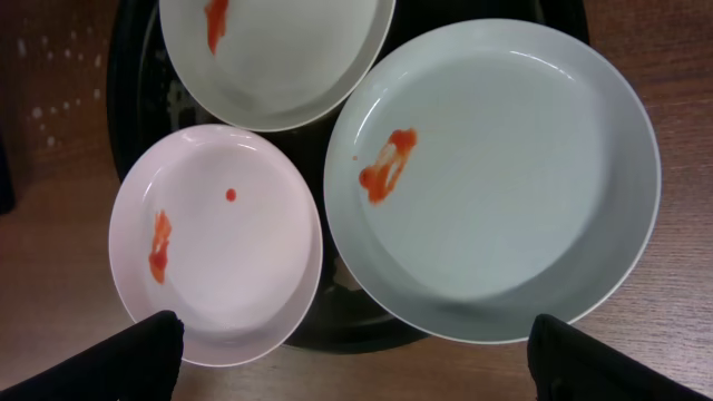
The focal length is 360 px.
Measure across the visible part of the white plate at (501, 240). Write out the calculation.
Physical size ~ 18.7 cm
Opposite edges: (334, 238), (648, 121)
Size in the image = sqrt((648 - 334)**2 + (238 - 121)**2) = 335 px
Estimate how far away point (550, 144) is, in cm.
20.9
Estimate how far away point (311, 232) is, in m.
0.272
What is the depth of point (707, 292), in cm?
21.0
